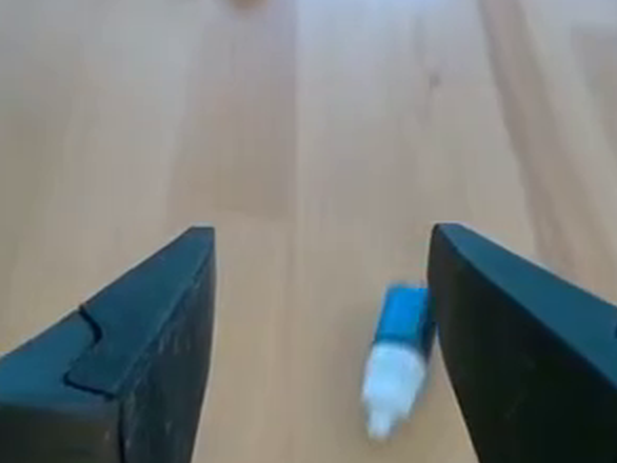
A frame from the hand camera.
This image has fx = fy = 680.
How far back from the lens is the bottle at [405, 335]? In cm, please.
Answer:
21.4
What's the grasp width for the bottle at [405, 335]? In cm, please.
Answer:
1.7
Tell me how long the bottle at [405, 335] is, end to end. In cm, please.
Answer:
4.9
